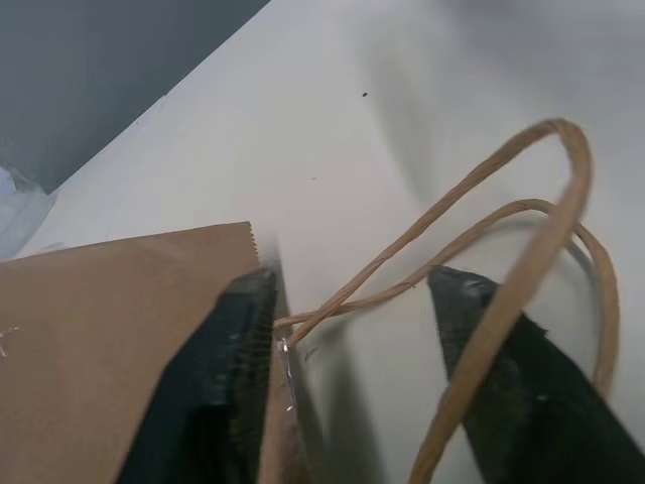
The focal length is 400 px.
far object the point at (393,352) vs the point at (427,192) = The point at (427,192)
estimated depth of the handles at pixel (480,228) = 12.1 cm
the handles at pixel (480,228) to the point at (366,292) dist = 4.2 cm
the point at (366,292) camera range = 13.6 cm
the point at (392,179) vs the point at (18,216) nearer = The point at (392,179)
